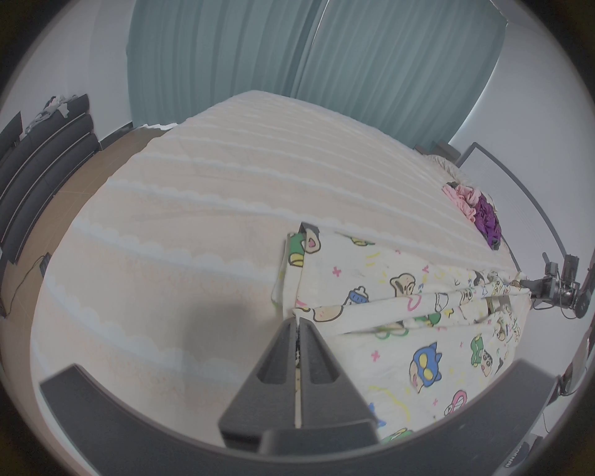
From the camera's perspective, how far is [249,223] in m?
0.161

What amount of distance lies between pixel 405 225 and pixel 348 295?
20.9 cm

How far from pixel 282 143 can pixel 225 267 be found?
29.0 centimetres

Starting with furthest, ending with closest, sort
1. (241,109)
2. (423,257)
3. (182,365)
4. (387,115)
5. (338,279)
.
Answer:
(387,115) > (241,109) > (423,257) > (338,279) > (182,365)

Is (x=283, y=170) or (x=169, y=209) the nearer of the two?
(x=169, y=209)

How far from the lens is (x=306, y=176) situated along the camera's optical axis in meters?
0.249

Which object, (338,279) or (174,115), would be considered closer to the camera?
(338,279)

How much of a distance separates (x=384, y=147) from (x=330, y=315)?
2.509ft

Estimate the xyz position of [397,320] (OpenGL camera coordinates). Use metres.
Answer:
(0.088, -0.073, -0.117)

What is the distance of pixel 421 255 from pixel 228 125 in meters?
0.480

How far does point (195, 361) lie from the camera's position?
0.078 m

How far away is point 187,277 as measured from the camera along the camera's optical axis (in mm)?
111

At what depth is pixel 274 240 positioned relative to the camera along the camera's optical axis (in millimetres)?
156

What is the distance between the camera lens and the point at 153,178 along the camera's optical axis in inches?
6.38

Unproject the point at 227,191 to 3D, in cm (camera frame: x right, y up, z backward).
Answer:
(-8.3, 5.5, -18.1)

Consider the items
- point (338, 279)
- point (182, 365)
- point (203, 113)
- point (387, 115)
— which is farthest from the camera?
point (387, 115)

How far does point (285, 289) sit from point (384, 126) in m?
1.782

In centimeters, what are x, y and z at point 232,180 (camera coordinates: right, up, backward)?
(-8.5, 7.5, -19.5)

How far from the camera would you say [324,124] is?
52.8 cm

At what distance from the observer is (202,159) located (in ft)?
0.689

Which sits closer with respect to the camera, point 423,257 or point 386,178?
point 423,257

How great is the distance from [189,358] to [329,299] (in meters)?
0.107

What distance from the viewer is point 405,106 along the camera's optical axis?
3.430 feet
